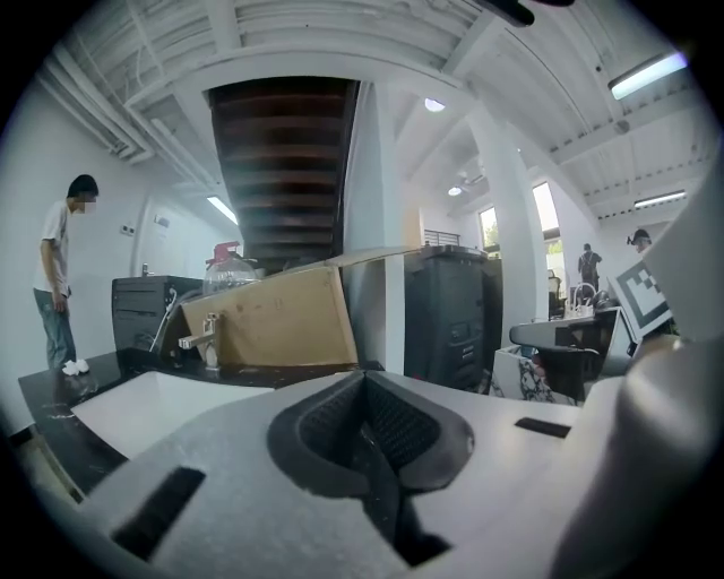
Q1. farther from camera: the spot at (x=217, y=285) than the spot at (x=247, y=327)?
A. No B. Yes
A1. B

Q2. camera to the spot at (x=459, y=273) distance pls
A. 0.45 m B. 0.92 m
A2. B

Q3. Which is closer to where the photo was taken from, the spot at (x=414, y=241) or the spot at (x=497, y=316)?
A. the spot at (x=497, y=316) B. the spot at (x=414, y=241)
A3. A

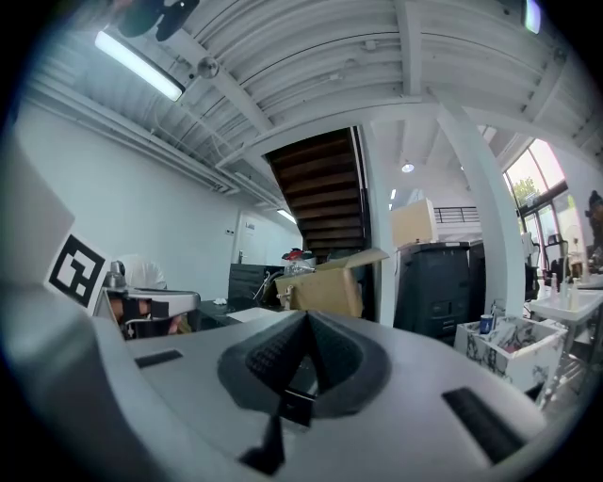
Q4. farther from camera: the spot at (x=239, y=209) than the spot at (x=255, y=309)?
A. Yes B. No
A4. A

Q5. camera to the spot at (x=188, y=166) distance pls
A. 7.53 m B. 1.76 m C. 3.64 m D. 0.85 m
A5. B

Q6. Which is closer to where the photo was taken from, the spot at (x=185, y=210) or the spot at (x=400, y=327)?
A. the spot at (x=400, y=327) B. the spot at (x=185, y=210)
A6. A

